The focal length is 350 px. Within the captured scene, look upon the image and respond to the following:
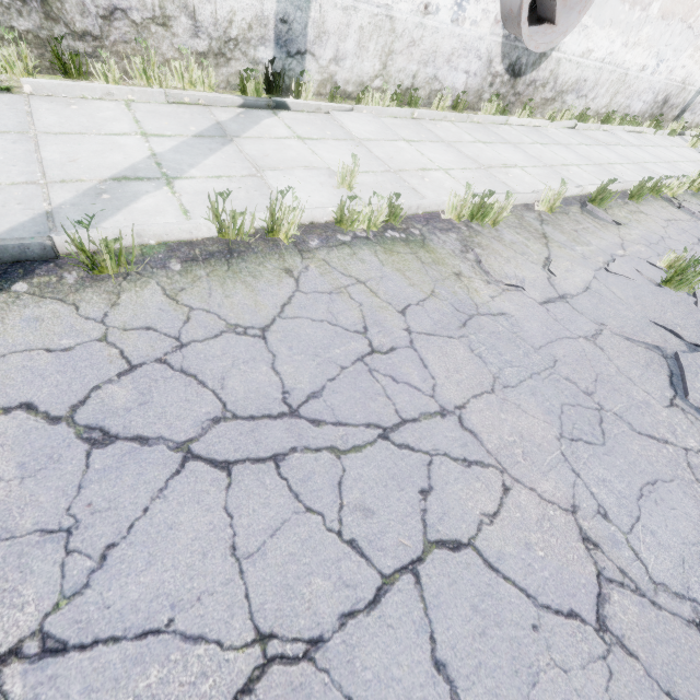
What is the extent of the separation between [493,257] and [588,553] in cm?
291

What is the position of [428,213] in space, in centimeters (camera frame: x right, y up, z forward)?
(99, 172, 441)

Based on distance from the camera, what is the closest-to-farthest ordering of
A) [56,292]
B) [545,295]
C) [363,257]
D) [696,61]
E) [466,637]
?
[466,637]
[56,292]
[363,257]
[545,295]
[696,61]

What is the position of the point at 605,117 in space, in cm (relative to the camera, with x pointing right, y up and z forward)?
(803, 730, 1100)

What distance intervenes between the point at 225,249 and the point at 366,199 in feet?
6.61

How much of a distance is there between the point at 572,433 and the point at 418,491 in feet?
4.59

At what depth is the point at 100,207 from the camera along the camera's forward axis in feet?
10.0

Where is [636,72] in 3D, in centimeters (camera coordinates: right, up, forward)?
(863, 837, 1056)

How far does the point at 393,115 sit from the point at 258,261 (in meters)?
5.38

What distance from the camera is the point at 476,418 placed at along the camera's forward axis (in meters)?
2.51

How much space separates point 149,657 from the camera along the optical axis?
54.4 inches

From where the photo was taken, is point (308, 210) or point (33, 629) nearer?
point (33, 629)

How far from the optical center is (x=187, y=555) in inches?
63.7

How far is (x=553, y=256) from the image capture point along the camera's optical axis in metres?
4.45

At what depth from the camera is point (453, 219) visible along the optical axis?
4.46m

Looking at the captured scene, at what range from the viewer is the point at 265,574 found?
1.64m

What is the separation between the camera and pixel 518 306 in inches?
139

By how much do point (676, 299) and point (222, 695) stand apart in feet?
18.9

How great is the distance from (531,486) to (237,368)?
206 centimetres

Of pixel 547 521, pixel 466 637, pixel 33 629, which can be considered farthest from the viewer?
pixel 547 521

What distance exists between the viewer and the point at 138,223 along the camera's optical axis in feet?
9.94

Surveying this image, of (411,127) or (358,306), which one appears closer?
(358,306)

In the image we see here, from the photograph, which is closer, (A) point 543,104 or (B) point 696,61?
(A) point 543,104
